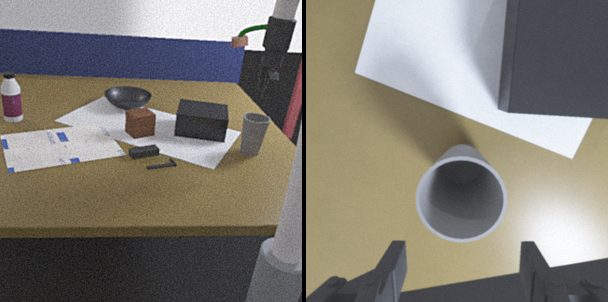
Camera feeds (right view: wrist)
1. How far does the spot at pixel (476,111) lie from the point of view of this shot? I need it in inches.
11.3 inches
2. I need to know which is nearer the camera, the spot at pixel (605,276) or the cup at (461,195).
The cup at (461,195)
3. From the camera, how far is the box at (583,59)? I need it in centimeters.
20.1 centimeters
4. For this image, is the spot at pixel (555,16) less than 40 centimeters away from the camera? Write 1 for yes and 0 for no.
1
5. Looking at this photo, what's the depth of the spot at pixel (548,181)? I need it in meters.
0.303 meters
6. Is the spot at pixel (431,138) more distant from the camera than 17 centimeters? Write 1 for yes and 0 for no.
1
